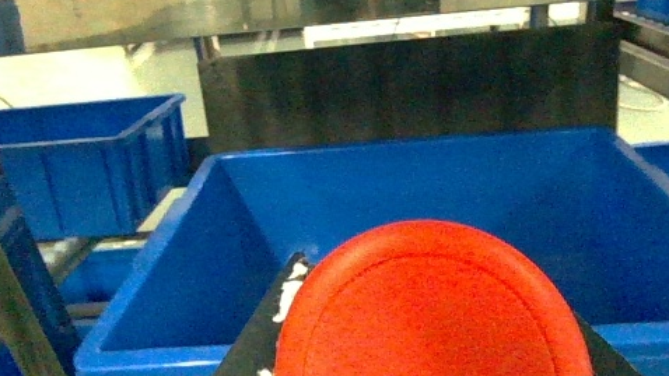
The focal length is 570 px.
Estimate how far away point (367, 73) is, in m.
0.62
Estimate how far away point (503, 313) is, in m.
0.08
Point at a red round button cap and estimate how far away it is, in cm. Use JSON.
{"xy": [435, 348], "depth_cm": 6.7}
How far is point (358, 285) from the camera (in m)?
0.07
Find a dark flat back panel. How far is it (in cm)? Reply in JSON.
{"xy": [410, 88], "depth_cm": 62.4}
